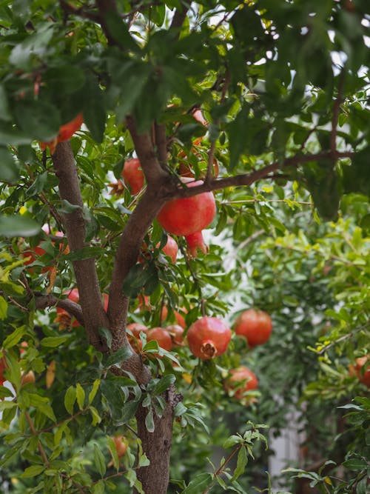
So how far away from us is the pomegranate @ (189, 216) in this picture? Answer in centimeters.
About 123.3 centimeters
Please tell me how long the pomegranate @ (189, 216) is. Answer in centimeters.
About 10.3 centimeters
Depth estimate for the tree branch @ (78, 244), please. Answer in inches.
About 52.3 inches
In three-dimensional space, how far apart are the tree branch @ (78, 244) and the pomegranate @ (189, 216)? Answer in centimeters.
About 19.2 centimeters
